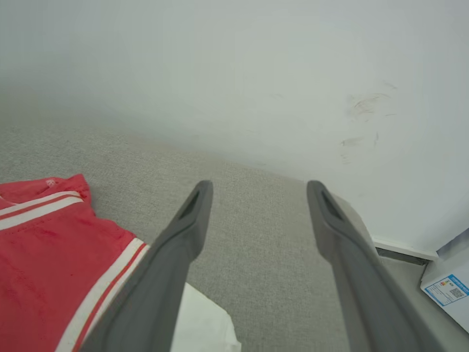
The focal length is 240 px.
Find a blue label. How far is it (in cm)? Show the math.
Position in the image: (450, 289)
Opposite edges: (432, 299), (462, 283)
Size in the image = √((462 − 432)² + (299 − 283)²) = 34 px
True size ≈ 10.8 cm
Depth = focal length × true size / size in the image = 240 × 10.8 / 34 = 76.2 cm
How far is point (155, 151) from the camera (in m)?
0.358
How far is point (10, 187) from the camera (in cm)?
22.9
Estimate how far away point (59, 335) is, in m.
0.159
